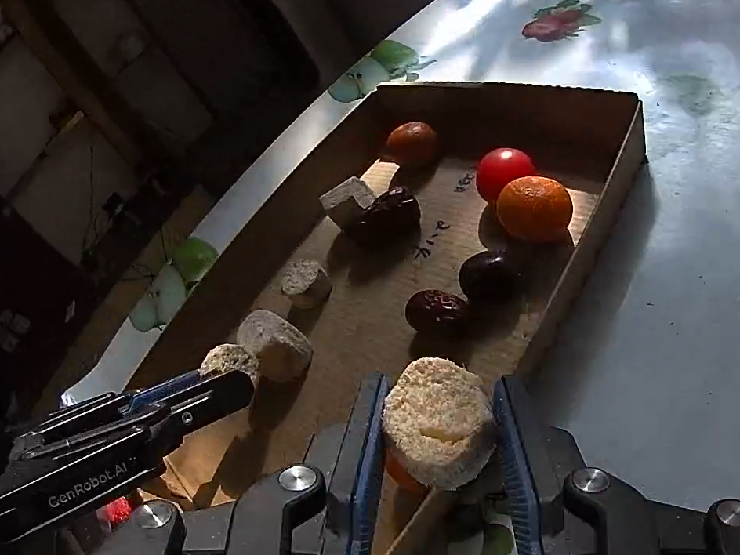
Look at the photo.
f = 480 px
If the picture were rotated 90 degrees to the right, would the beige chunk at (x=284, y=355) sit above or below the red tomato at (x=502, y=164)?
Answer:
Above
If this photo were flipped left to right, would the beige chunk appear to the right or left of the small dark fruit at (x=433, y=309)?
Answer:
Right
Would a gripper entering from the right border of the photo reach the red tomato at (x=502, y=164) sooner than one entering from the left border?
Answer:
Yes
